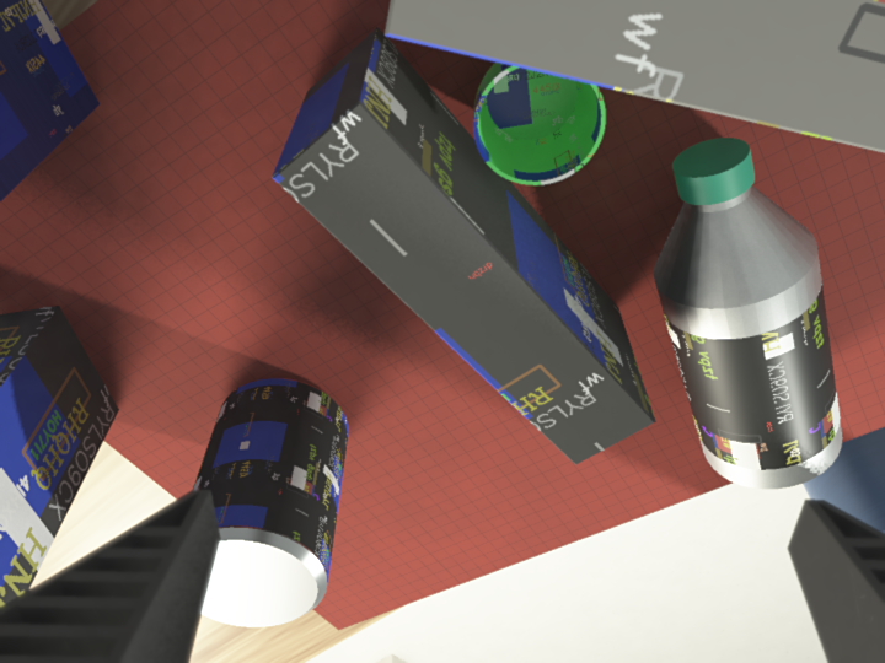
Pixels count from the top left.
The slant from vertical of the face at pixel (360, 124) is 90 deg.
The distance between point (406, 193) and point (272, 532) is 16.8 cm.
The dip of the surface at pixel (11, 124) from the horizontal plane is 90 deg.
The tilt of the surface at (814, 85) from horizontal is 0 deg.
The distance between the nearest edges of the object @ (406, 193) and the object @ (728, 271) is 1.9 cm.
